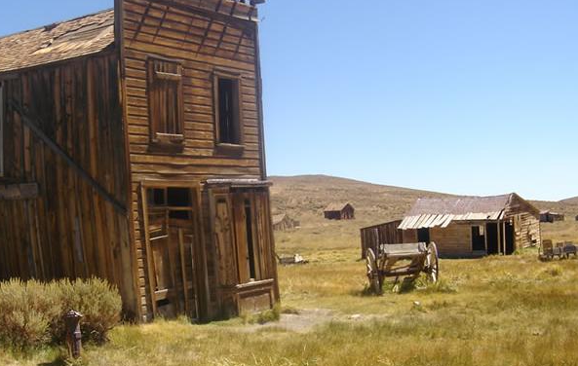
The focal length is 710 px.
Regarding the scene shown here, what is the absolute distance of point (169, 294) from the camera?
46.9ft

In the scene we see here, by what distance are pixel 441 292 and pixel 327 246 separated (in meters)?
34.4

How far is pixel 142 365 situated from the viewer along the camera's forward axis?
31.5ft

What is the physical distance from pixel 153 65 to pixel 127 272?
4153 millimetres

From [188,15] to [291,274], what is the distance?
15887mm

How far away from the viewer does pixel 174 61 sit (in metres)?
14.7

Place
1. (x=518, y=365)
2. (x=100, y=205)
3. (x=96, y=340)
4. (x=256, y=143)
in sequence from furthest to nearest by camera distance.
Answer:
(x=256, y=143) > (x=100, y=205) > (x=96, y=340) > (x=518, y=365)

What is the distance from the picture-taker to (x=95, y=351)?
10436mm

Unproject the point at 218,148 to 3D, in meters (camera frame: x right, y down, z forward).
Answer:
(-1.56, -0.77, 15.76)

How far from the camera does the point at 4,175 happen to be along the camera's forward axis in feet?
48.8

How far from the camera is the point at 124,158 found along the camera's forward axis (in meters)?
13.4

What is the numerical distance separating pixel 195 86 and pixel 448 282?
1050 cm

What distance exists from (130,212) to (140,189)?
54cm

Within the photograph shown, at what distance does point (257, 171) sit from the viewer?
1683cm

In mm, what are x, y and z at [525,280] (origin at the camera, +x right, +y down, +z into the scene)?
(7119, 2946, 21843)

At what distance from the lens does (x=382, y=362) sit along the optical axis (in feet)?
30.1

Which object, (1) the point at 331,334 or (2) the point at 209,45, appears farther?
(2) the point at 209,45

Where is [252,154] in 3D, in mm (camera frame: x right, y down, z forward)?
(-850, -677, 16737)

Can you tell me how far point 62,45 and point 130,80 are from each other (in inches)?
105

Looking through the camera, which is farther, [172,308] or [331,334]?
[172,308]

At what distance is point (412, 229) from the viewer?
132 ft

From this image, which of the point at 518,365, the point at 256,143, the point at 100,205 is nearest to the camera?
the point at 518,365

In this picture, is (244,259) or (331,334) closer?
(331,334)
